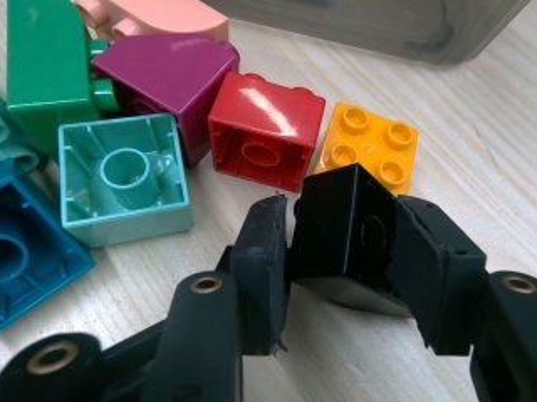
Depth estimate for the black block at (349,230), please.
7.8 centimetres
How wide does the red block at (267,128) measure?
3.1 centimetres
what's the real distance the mint block at (125,178) to the green block at (39,59)
4.0 centimetres
Distance from camera: which is greater, the teal block at (0,252) or the orange block at (371,154)?
the orange block
What's the distance to the green block at (39,59) from the camera position?
10.2 centimetres
How far is the red block at (267,128) from where the picture was taken?
10.5 centimetres
